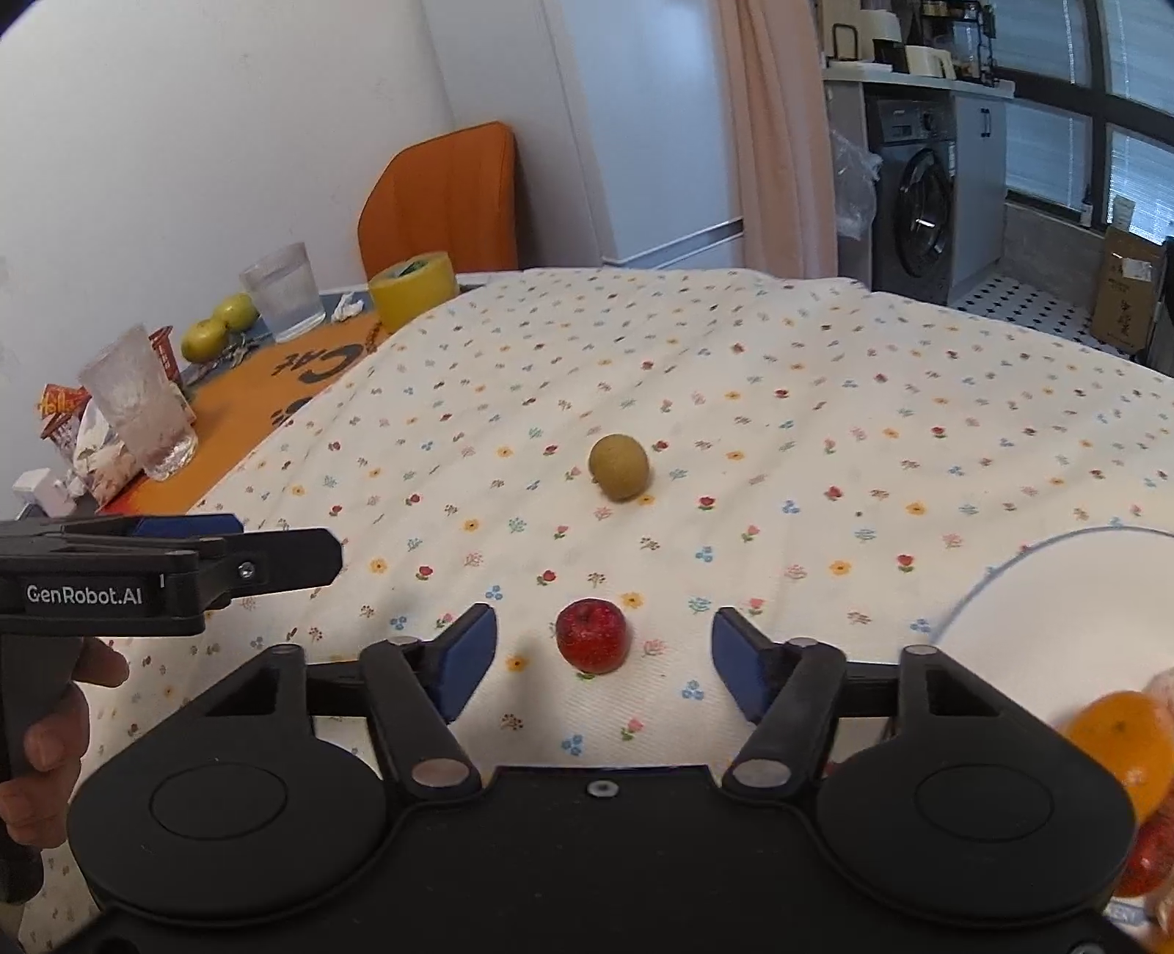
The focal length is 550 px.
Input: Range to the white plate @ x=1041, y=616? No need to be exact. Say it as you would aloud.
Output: Twelve centimetres.
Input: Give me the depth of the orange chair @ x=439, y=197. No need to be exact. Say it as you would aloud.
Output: Ninety-seven centimetres.
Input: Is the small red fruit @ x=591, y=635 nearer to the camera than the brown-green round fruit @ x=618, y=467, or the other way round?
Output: The small red fruit.
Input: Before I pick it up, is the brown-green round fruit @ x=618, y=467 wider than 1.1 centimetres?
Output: Yes.
